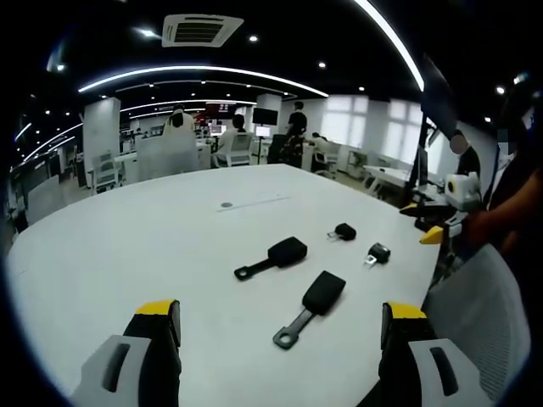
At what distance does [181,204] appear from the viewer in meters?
0.571

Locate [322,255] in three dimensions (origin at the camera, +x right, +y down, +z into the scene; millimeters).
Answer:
(94, 85, 397)

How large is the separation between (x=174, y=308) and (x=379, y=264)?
0.422 m

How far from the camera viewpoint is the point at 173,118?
1.996m

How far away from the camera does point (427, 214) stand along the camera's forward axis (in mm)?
298

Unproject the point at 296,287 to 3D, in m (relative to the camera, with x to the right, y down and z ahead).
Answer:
(0.027, 0.124, 0.310)

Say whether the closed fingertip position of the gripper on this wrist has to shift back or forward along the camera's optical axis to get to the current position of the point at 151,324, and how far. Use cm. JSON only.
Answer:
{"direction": "back", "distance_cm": 5.4}

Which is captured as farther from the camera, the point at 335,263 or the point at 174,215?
the point at 174,215

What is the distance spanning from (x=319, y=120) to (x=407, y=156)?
9.117ft

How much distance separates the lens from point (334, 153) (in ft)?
12.886

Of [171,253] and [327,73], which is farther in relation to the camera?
[327,73]

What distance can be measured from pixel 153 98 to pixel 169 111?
897 mm

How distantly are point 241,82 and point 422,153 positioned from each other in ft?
17.881

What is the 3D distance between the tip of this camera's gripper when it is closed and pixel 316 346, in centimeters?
15.9

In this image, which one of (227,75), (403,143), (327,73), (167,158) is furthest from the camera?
(227,75)

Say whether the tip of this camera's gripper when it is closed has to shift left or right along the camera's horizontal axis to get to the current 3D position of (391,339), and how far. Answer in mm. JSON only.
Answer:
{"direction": "right", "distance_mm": 52}

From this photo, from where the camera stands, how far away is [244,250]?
0.391 metres

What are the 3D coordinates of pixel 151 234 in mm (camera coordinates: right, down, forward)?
(-352, 43, 393)

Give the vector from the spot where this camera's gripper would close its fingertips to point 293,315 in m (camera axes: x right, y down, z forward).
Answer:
(0.015, 0.094, 0.139)

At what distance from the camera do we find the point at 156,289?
25.1 cm

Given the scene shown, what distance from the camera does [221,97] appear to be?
527.2cm

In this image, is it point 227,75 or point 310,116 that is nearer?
point 227,75

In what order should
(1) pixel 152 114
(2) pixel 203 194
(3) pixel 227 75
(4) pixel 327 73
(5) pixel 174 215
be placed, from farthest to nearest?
(1) pixel 152 114
(3) pixel 227 75
(4) pixel 327 73
(2) pixel 203 194
(5) pixel 174 215

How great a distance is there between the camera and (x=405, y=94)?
8.582ft

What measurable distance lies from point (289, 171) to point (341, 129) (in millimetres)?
4025

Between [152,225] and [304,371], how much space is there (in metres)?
0.516

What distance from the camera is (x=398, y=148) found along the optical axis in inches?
125.07
